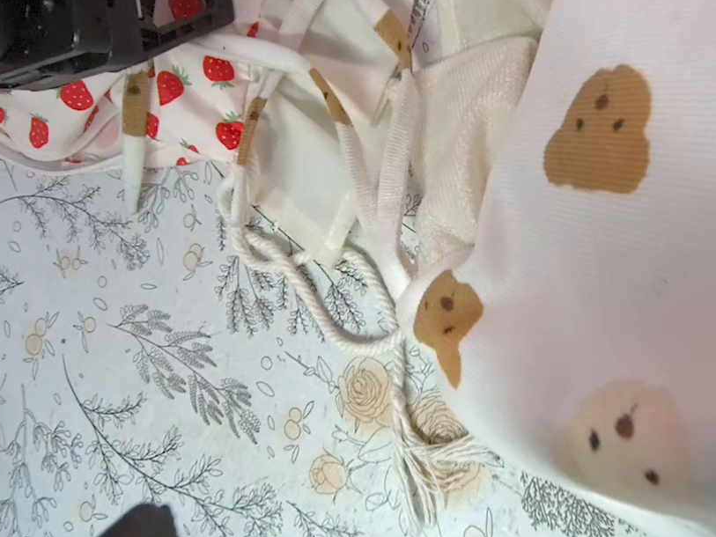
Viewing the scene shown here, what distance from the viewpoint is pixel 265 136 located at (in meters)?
0.307

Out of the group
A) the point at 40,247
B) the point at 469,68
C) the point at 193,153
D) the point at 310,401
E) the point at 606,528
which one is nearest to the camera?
the point at 606,528

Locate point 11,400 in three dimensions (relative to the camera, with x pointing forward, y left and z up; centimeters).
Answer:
(38.6, 19.3, -6.7)

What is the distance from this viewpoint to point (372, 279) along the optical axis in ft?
0.923

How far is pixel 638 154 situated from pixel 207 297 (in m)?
0.248

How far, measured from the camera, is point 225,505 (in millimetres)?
310

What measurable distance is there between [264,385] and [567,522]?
151 mm

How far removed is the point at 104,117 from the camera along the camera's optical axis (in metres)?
0.341

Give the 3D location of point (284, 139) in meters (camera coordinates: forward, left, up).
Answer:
(0.302, 0.035, 0.061)

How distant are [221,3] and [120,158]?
12.2 cm

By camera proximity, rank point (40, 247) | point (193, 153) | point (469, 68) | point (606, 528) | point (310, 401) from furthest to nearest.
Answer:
point (40, 247)
point (193, 153)
point (310, 401)
point (469, 68)
point (606, 528)

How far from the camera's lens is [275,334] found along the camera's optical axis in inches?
12.02

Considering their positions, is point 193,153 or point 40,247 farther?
point 40,247

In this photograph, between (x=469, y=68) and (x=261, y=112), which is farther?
(x=261, y=112)

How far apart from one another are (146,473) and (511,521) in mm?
191

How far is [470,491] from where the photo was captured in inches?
9.91

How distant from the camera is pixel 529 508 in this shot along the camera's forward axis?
240 millimetres

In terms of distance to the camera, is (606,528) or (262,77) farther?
(262,77)

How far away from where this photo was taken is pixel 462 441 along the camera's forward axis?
0.822 ft

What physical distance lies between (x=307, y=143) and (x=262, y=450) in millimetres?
139

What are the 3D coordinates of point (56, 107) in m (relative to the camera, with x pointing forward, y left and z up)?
(0.336, 0.154, 0.081)

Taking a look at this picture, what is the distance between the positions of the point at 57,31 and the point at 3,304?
9.35 inches

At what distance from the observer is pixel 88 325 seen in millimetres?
365
